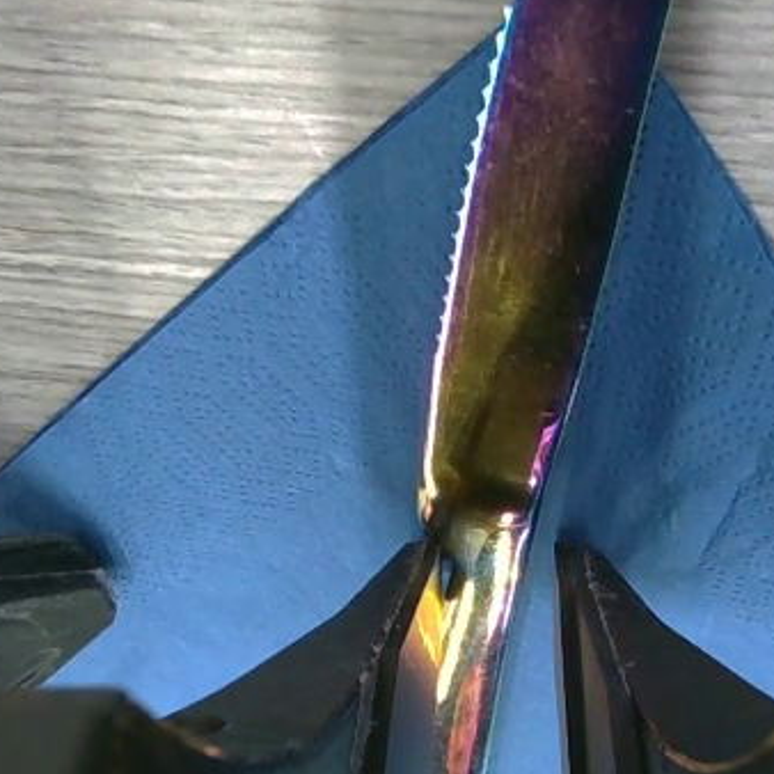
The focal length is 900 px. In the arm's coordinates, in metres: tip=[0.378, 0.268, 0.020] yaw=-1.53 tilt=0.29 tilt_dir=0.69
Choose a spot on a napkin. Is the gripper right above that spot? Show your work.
Napkin: at (237, 463)
Spot straight below the gripper: (501, 569)
Error right in the picture ≈ -0.044 m
Error up in the picture ≈ 0.016 m
Picture right, in the arm's axes = (cos(yaw), sin(yaw)) = (cos(-1.53), sin(-1.53)) = (0.041, -0.999)
Picture up, in the arm's axes = (-sin(yaw), cos(yaw)) = (0.999, 0.041)
Move = error right × picture right + error up × picture up = -0.044 × (0.041, -0.999) + 0.016 × (0.999, 0.041) = (0.014, 0.045) m
Target = tip + move = (0.378, 0.268) + (0.014, 0.045) = (0.392, 0.313) m
Distance to move = √(0.014² + 0.045²) = 0.047 m
Lined up (within 0.02 m)? 0.047 ≥ 0.02, so no
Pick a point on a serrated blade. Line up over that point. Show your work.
Serrated blade: at (578, 40)
Spot straight below the gripper: (501, 569)
Error right in the picture ≈ 0.009 m
Error up in the picture ≈ 0.084 m
Picture right, in the arm's axes = (cos(yaw), sin(yaw)) = (cos(-1.53), sin(-1.53)) = (0.041, -0.999)
Picture up, in the arm's axes = (-sin(yaw), cos(yaw)) = (0.999, 0.041)
Move = error right × picture right + error up × picture up = 0.009 × (0.041, -0.999) + 0.084 × (0.999, 0.041) = (0.084, -0.006) m
Target = tip + move = (0.378, 0.268) + (0.084, -0.006) = (0.462, 0.262) m
Distance to move = √(0.084² + (-0.006)²) = 0.084 m
Lined up before the move (within 0.02 m)? 0.084 ≥ 0.02, so no
